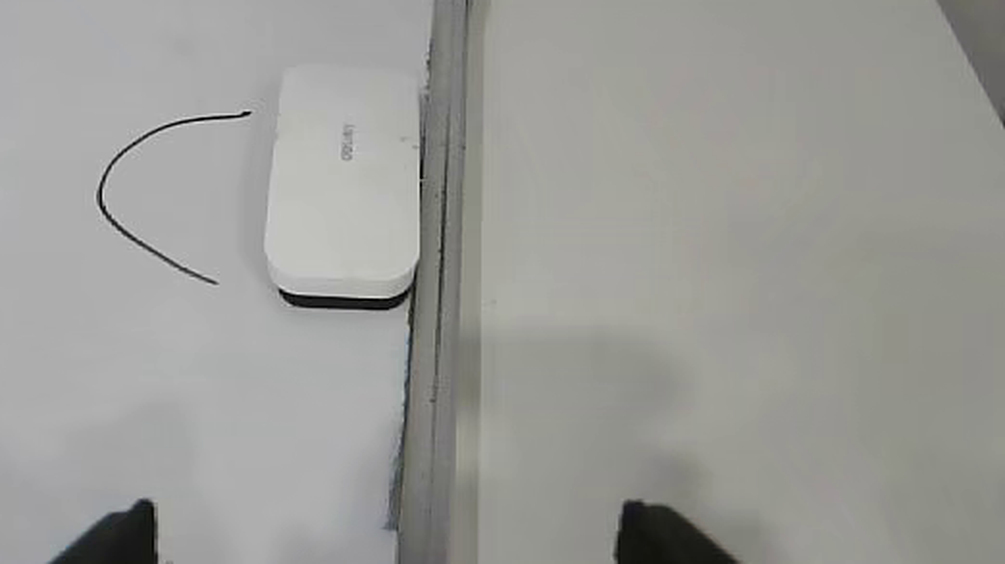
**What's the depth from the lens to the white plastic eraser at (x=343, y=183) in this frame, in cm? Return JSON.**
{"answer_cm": 39}

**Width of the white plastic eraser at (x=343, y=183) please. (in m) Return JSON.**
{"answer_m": 0.06}

